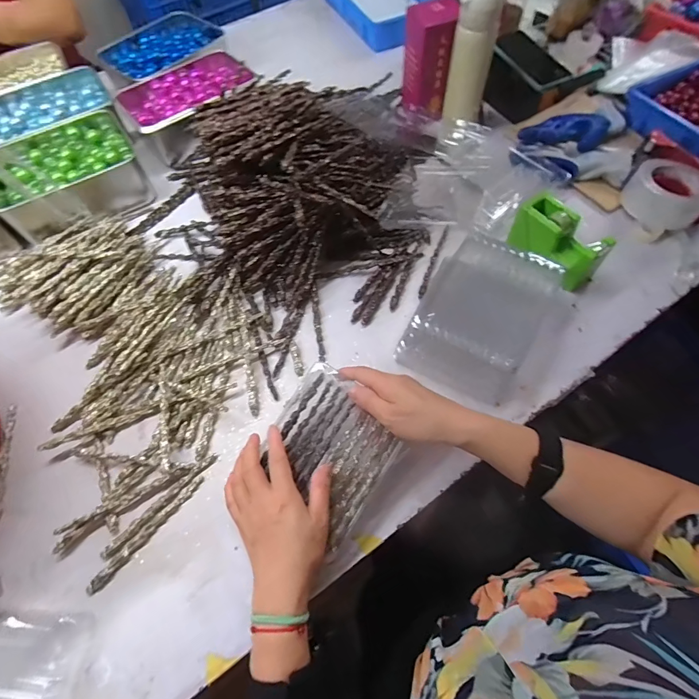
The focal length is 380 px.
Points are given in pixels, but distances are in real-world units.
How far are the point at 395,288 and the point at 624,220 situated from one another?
39.3cm

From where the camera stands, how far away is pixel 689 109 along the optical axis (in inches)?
25.82

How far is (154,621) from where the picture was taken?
39.9 cm

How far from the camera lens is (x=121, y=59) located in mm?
799

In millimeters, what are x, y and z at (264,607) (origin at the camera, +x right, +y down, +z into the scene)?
(-77, 236, 349)

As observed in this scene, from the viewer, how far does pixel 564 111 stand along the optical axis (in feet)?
2.359

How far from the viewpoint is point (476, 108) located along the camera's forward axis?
2.227 ft

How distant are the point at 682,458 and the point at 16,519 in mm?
1386

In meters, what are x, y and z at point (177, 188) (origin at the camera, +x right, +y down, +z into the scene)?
(-0.316, -0.295, 0.699)

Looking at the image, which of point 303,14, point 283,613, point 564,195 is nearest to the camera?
point 283,613

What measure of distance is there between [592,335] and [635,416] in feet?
2.378

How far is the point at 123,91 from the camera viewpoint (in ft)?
2.348

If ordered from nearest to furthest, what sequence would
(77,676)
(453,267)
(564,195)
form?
(77,676) < (453,267) < (564,195)

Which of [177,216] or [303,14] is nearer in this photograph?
[177,216]

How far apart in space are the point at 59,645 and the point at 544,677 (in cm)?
45.1

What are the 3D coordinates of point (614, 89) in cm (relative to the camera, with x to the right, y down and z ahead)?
(49.5, -48.6, 71.2)

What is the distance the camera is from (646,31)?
2.439ft

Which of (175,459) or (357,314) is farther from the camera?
(357,314)

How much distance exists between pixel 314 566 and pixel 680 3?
1.157 meters

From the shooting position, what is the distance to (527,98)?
691mm

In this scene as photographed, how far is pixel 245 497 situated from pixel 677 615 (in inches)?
13.88

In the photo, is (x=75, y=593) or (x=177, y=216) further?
(x=177, y=216)

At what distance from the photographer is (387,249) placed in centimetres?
62.0
